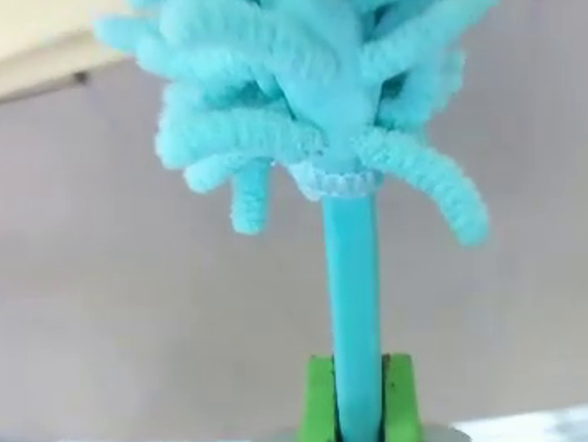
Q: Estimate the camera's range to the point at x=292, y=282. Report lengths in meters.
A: Estimated at 0.556 meters.
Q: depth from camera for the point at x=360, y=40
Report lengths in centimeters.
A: The depth is 10.1 centimeters.
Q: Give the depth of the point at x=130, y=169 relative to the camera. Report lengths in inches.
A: 21.7 inches from the camera.
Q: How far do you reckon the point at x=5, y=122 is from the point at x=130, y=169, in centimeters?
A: Estimated: 14.6 centimeters.
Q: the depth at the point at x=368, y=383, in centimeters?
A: I'd say 12.0 centimeters.
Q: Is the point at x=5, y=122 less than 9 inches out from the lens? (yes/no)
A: No
